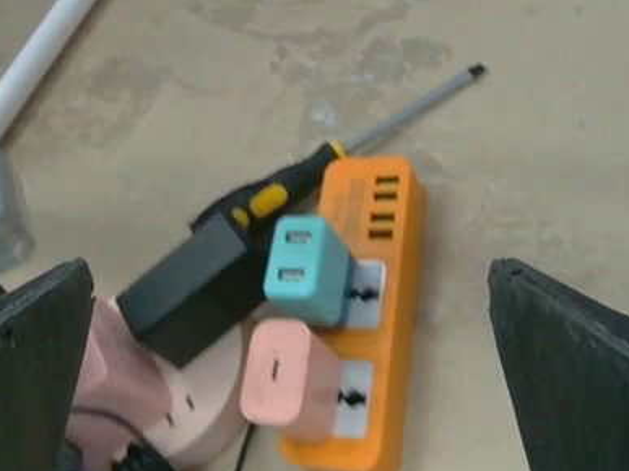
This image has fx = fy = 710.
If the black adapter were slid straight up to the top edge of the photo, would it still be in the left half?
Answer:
yes
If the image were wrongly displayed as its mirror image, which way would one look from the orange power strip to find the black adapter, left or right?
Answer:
right
